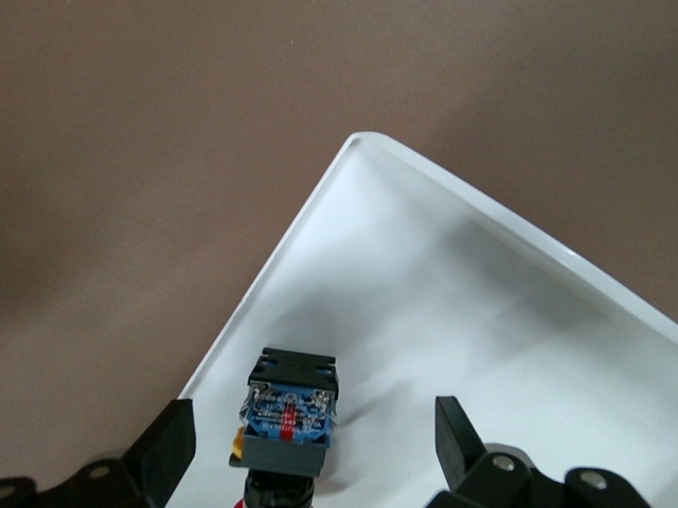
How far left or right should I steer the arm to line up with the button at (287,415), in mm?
10mm to the left
